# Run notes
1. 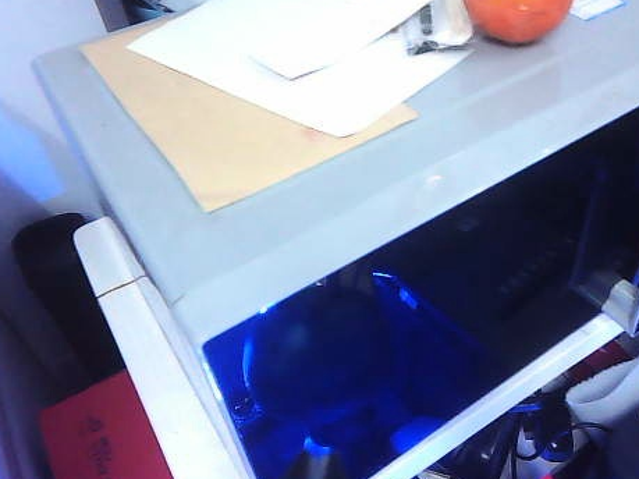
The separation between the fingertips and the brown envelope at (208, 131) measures 0.324 m.
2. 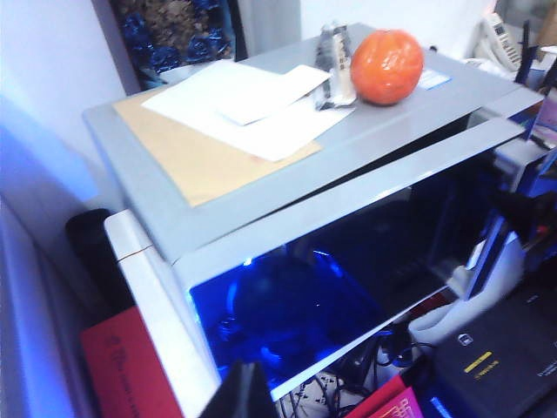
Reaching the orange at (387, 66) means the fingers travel 0.109 m right, 0.012 m up and 0.360 m forward.
